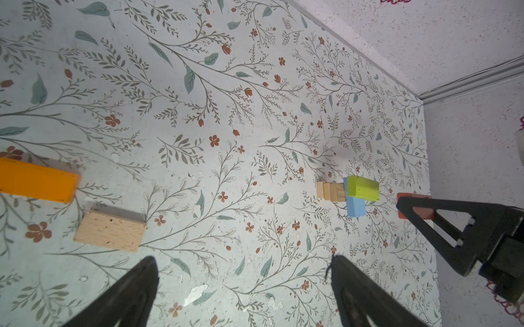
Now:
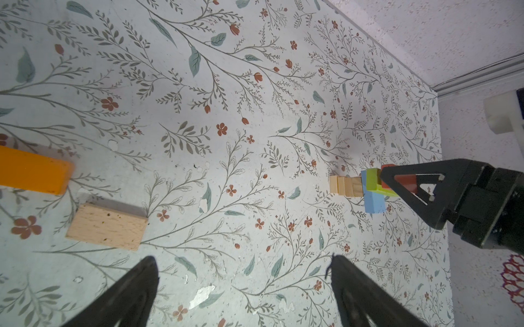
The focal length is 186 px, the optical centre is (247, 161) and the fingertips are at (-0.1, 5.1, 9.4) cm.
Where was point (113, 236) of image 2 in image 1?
[115, 239]
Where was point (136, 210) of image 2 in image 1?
[135, 216]
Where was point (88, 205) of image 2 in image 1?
[93, 211]
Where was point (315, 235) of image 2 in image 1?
[303, 238]
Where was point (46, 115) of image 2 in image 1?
[57, 132]
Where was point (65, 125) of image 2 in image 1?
[73, 141]
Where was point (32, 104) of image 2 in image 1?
[44, 122]
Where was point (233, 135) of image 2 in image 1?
[225, 146]
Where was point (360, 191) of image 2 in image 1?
[343, 196]
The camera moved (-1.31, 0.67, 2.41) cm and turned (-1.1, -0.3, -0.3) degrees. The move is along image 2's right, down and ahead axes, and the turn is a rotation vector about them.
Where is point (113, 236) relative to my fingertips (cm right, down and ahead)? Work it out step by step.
Match in image 1: (115, 239)
Lens distortion: small
Corrected for the turn = (115, 239) rotated by (1.1, 0.3, 0.3) degrees = (117, 234)
Disparity in x = 117 - 113 = 4 px, too small to triangulate
Depth by eye ≈ 17.7 cm
Right of the camera ≈ -12.8 cm
Down from the camera ≈ 6.7 cm
From the fingertips = (right, down, depth) - fingertips = (-12.8, 6.7, 17.7) - (-0.1, 5.1, 9.4) = (-12.7, 1.6, 8.3) cm
Would closing now pinch that exact spot? no
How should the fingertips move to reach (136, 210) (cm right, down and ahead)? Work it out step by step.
Match in image 1: (135, 216)
Lens distortion: small
Corrected for the turn = (135, 216) rotated by (1.1, 0.3, 0.3) degrees = (137, 211)
Disparity in x = 137 - 136 = 1 px, too small to triangulate
Depth by eye ≈ 20.0 cm
Right of the camera ≈ -12.0 cm
Down from the camera ≈ 5.0 cm
From the fingertips = (right, down, depth) - fingertips = (-12.0, 5.0, 20.0) - (-0.1, 5.1, 9.4) = (-11.9, -0.1, 10.6) cm
Would closing now pinch that exact spot? no
